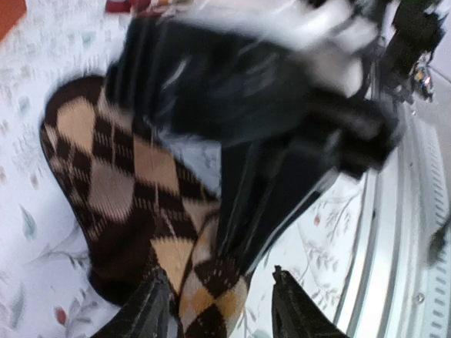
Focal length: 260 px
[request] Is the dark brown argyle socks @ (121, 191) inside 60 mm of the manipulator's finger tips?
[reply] Nope.
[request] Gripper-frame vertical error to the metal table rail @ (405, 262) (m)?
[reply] Down by 0.075 m.
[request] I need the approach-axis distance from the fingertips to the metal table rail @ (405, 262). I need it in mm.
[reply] 53 mm.
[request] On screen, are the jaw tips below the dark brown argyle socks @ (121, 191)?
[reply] Yep.
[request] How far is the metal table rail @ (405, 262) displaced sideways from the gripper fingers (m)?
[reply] Right by 0.161 m.
